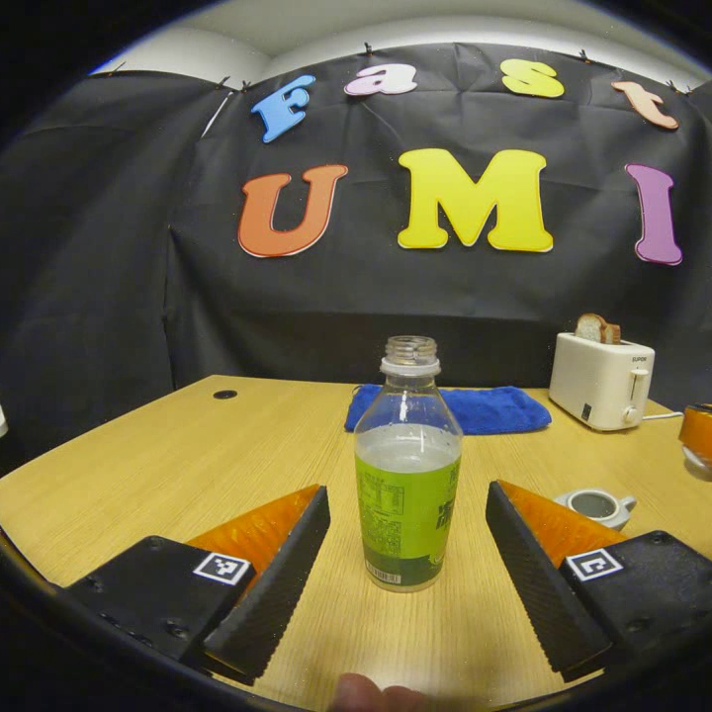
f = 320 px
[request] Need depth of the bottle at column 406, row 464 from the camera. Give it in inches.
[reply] 5.4in
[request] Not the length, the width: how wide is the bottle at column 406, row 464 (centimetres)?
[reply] 5.1cm
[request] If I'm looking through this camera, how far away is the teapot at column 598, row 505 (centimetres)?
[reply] 19.0cm
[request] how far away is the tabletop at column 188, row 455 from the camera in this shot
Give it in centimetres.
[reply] 32.8cm
